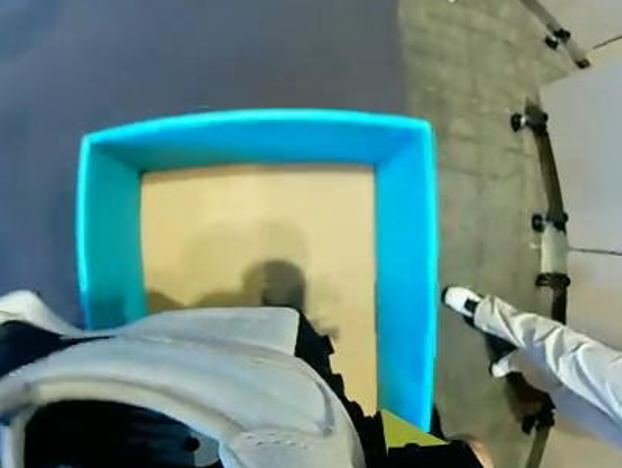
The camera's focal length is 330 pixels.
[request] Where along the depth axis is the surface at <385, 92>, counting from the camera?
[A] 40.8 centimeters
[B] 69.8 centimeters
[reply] A
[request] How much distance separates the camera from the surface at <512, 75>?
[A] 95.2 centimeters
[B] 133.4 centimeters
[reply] B
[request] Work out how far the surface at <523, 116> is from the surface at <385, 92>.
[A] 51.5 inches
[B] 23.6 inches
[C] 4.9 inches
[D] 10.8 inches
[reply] A
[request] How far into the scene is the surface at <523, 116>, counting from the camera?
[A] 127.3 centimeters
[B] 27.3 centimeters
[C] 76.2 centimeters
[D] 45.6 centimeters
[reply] A
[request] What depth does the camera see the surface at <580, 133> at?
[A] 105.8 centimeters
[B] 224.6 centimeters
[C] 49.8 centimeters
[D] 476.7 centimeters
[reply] A
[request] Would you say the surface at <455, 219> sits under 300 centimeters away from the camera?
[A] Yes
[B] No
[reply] A
